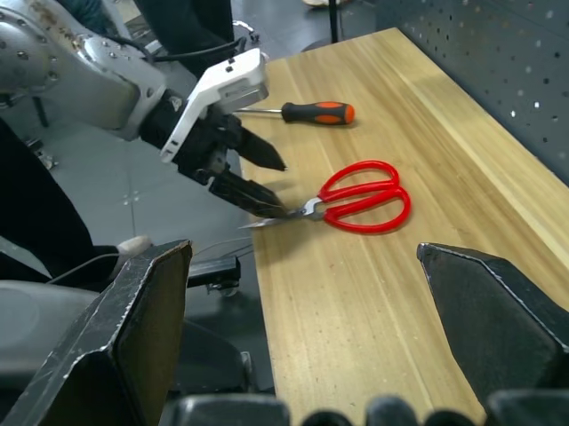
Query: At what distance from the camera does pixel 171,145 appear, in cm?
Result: 27.8 centimetres.
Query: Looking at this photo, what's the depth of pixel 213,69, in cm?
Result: About 27.9 centimetres from the camera.
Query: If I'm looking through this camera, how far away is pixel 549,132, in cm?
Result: 33.0 centimetres or so.
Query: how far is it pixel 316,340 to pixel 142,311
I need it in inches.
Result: Around 8.4 inches.
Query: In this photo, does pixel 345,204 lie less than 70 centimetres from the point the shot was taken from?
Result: yes
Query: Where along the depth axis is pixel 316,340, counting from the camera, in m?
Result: Looks like 0.259 metres.
